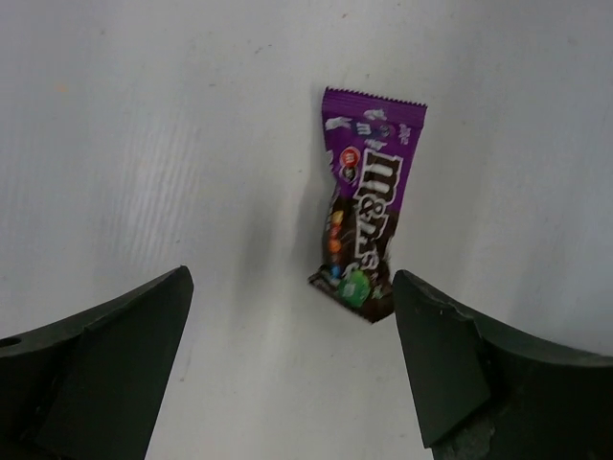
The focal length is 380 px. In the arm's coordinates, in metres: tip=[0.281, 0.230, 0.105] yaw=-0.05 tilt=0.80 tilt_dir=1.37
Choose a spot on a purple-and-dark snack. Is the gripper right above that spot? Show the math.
Purple-and-dark snack: at (371, 131)
Spot straight below the gripper: (275, 247)
Error right in the picture ≈ 0.052 m
Error up in the picture ≈ 0.069 m
Picture right, in the arm's axes = (cos(yaw), sin(yaw)) = (cos(-0.05), sin(-0.05)) = (0.999, -0.050)
Picture up, in the arm's axes = (-sin(yaw), cos(yaw)) = (0.050, 0.999)
Move = error right × picture right + error up × picture up = 0.052 × (0.999, -0.050) + 0.069 × (0.050, 0.999) = (0.055, 0.066) m
Goal = tip + move = (0.281, 0.230) + (0.055, 0.066) = (0.336, 0.296) m
Length of the move = √(0.055² + 0.066²) = 0.086 m
Lined up (within 0.02 m)? 0.086 ≥ 0.02, so no
